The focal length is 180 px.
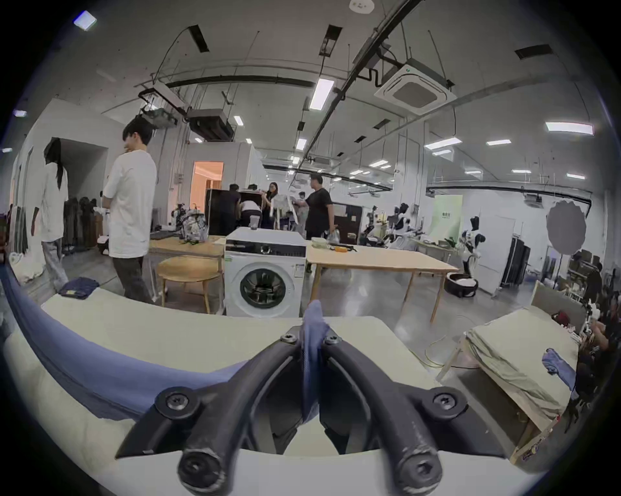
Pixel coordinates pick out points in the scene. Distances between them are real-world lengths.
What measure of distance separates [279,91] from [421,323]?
739.4 centimetres

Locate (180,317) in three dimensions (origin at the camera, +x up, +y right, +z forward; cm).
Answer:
(-32.7, -61.3, 68.4)

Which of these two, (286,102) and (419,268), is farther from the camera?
(286,102)

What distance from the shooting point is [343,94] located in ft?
9.439

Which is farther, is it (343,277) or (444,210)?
(444,210)

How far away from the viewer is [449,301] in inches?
98.79

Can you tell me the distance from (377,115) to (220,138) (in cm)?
578.9

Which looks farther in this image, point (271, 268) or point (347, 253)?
point (347, 253)

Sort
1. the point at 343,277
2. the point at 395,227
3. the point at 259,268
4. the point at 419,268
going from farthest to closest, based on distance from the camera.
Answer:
the point at 395,227, the point at 343,277, the point at 419,268, the point at 259,268

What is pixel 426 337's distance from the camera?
1601mm

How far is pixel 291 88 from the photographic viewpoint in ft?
15.176

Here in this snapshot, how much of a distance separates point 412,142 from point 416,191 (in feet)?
6.032

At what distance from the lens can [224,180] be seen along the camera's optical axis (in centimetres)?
537.2

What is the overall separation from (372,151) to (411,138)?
2.191 m

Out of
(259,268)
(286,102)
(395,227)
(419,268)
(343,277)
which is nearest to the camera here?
(259,268)

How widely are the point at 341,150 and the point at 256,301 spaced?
8858 millimetres

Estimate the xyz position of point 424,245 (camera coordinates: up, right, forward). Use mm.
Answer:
(52, 2701, 3828)

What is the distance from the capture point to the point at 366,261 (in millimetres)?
1502

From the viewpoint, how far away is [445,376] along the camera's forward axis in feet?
3.550

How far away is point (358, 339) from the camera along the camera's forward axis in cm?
75.8

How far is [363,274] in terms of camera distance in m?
3.599

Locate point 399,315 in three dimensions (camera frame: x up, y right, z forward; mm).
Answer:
(-865, 1153, 2095)

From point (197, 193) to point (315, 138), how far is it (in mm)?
4649
